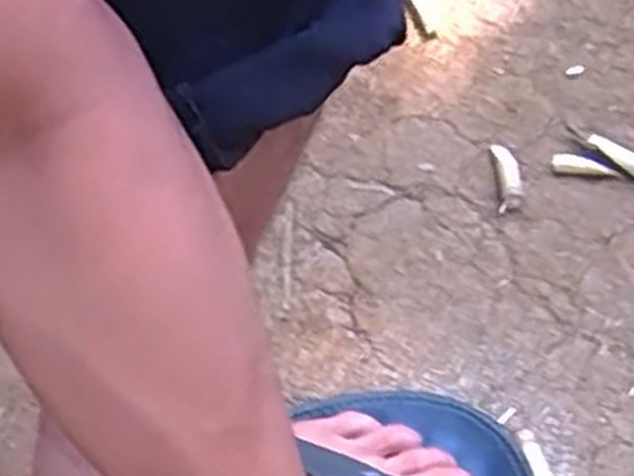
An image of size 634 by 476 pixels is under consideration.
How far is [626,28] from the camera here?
728mm

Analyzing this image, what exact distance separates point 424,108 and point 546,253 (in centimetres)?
14.4

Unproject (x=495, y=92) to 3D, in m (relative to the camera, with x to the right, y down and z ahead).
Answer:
(0.130, -0.105, 0.701)

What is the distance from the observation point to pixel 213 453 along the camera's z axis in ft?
0.988

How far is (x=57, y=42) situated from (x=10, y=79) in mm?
15

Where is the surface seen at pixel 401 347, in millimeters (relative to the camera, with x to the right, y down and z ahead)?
(52, 68, 583)

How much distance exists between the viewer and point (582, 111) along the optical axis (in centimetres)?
69.0

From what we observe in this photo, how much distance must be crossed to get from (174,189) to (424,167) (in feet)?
1.312

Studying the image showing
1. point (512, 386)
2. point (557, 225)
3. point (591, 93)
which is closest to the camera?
point (512, 386)

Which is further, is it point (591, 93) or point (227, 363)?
point (591, 93)

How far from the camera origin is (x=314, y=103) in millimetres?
330

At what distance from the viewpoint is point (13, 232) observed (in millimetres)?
269

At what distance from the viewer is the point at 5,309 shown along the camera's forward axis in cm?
28.3

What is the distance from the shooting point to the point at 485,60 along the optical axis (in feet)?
2.359

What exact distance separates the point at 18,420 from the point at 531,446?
1.006 ft

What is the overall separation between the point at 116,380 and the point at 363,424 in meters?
0.266

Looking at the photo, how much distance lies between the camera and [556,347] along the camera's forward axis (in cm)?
58.5

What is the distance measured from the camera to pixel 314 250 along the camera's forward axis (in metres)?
0.620

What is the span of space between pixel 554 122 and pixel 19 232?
491 millimetres

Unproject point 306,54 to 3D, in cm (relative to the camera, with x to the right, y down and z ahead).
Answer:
(-0.3, -6.0, 31.9)

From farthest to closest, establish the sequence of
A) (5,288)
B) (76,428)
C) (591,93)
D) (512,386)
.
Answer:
(591,93) > (512,386) > (76,428) > (5,288)

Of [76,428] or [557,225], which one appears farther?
[557,225]
